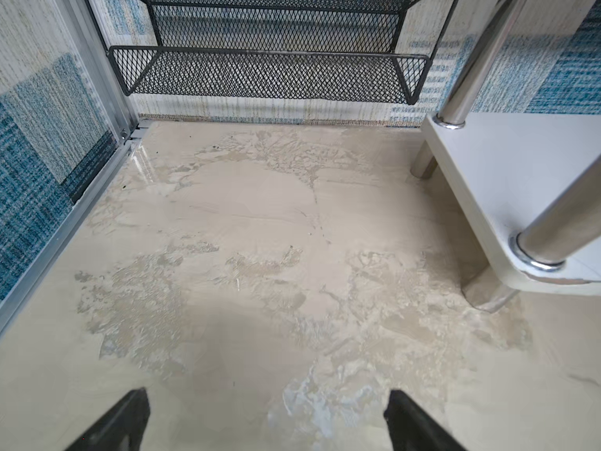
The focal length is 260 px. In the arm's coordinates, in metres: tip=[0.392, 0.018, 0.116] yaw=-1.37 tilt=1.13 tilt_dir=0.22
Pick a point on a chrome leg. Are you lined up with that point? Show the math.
Chrome leg: pixel (487, 293)
Going straight down, the gripper lands at: (270, 412)
Error right in the image ~ 0.170 m
Error up in the image ~ 0.069 m
Image right, in the arm's axes = (cos(yaw), sin(yaw)) = (cos(-1.37), sin(-1.37)) = (0.199, -0.980)
Image up, in the arm's axes = (-sin(yaw), cos(yaw)) = (0.980, 0.199)
Move = error right * image right + error up * image up = 0.170 * (0.199, -0.980) + 0.069 * (0.980, 0.199) = (0.101, -0.153) m
Goal = tip + move = (0.392, 0.018) + (0.101, -0.153) = (0.493, -0.135) m
Distance to move = sqrt(0.101**2 + (-0.153)**2) = 0.183 m
Lined up (within 0.02 m)? 0.183 >= 0.02, so no
